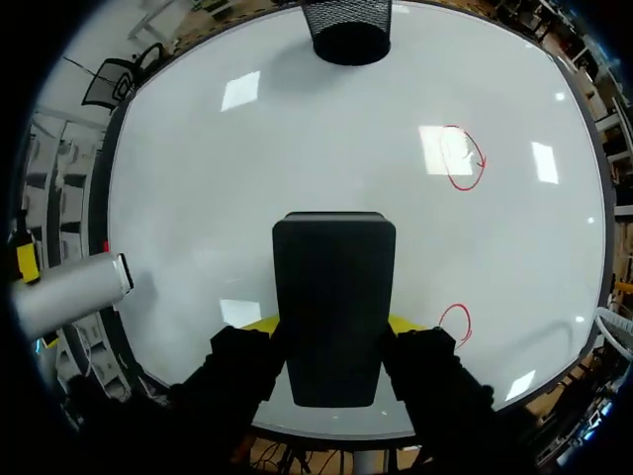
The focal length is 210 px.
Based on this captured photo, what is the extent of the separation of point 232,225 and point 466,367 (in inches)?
10.65

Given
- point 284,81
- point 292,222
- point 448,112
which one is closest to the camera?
point 292,222

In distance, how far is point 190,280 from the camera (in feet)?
0.606

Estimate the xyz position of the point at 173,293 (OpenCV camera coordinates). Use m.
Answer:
(-0.184, 0.066, 0.190)

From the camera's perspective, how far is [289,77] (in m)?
0.162

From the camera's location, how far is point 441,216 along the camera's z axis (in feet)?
0.487

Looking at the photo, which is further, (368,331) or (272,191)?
(272,191)

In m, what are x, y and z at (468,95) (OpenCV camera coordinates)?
(0.140, -0.143, 0.136)

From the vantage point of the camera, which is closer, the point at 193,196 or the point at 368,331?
the point at 368,331

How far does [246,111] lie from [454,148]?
0.198 meters

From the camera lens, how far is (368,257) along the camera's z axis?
0.264 ft

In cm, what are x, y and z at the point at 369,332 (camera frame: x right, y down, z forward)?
(1.8, 4.2, 8.6)

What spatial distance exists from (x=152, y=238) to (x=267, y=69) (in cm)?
24.2

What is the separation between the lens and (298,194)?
0.164 meters

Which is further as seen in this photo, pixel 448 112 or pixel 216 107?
pixel 216 107

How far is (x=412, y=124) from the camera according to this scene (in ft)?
0.485

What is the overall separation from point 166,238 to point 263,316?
0.147 m

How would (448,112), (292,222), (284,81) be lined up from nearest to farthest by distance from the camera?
(292,222)
(448,112)
(284,81)

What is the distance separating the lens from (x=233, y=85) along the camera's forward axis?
0.171 metres

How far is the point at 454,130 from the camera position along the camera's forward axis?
14.2 centimetres

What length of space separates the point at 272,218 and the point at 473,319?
0.201 metres

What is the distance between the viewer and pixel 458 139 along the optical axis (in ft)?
0.467

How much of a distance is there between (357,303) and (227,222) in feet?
0.474
